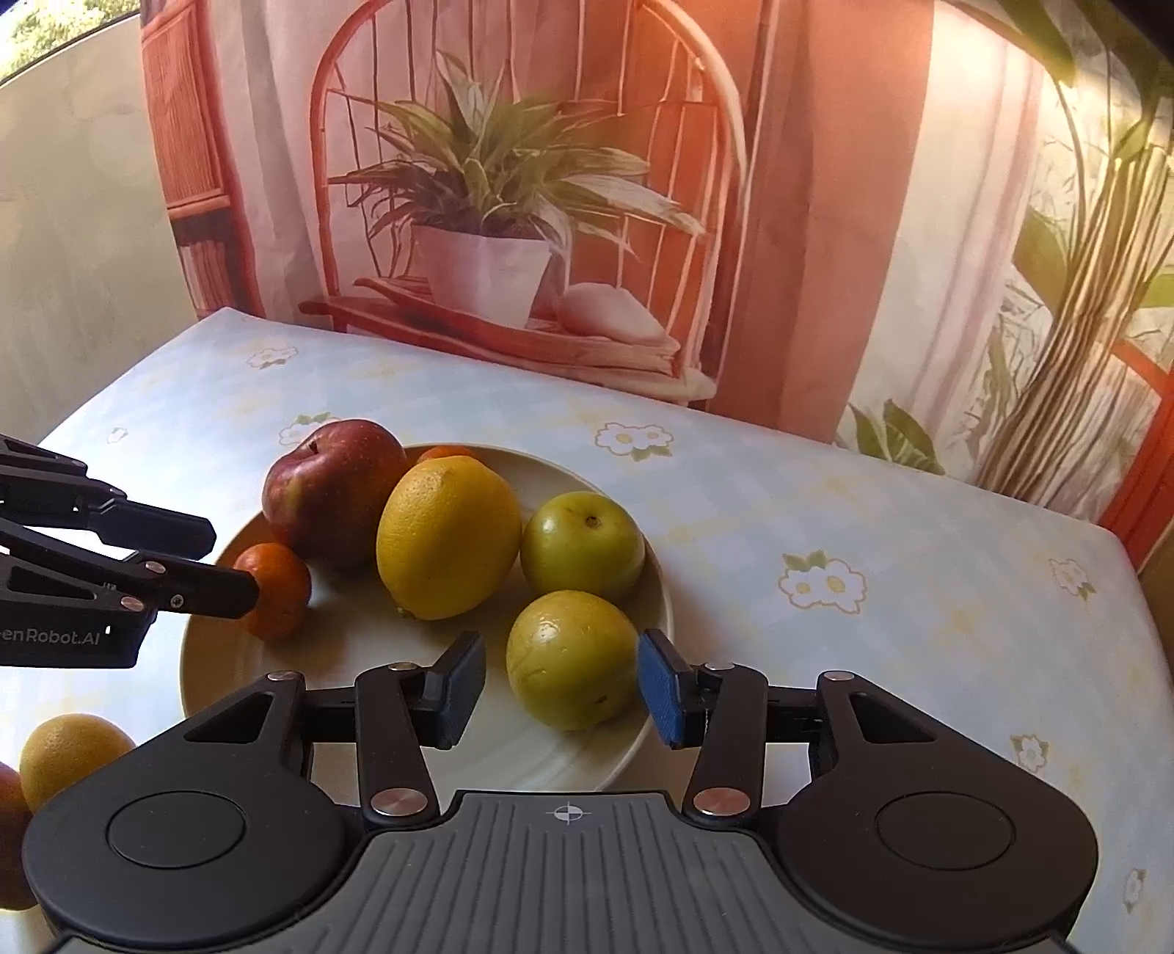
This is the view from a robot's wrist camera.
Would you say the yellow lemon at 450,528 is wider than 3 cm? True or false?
True.
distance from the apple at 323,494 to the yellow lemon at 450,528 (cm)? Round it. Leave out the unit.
6
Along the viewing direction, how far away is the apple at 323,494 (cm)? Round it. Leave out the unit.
20
